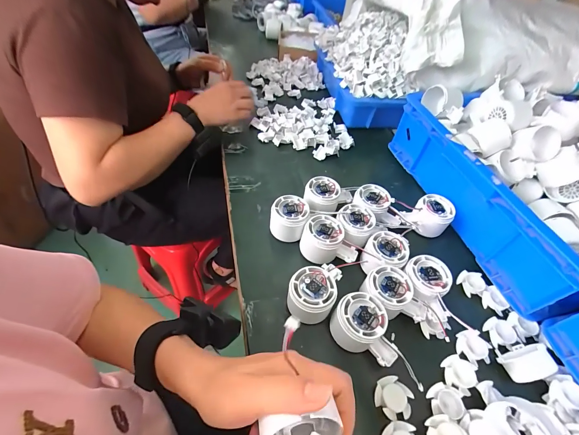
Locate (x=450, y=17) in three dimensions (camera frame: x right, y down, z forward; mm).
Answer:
(307, -383, 542)

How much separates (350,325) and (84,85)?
50.8cm

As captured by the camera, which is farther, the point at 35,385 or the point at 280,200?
the point at 280,200

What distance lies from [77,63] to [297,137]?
0.383 m

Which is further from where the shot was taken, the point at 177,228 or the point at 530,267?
the point at 177,228

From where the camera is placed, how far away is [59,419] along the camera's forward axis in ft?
0.565

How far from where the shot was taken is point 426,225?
1.471 ft

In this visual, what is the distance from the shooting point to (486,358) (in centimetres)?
34.9

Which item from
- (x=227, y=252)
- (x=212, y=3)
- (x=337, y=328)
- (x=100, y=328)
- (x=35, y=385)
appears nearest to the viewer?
(x=35, y=385)

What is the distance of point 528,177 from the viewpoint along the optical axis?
498mm

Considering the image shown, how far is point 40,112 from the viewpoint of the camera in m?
0.413

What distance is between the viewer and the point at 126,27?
1.708ft

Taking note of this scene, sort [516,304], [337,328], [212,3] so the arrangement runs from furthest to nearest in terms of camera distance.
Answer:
[212,3] > [516,304] > [337,328]

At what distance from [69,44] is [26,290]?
35.6 cm

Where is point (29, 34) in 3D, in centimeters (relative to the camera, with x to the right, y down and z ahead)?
(-34.3, -24.2, 37.4)

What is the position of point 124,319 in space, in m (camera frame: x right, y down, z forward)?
(-0.164, 0.102, 0.281)

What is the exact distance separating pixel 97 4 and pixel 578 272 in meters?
0.749

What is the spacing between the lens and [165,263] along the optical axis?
0.808m

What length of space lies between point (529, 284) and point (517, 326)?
59 mm

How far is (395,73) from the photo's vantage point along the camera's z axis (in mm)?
616

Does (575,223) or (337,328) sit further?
(575,223)

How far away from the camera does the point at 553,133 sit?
0.467 meters

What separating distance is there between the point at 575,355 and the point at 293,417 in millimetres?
377
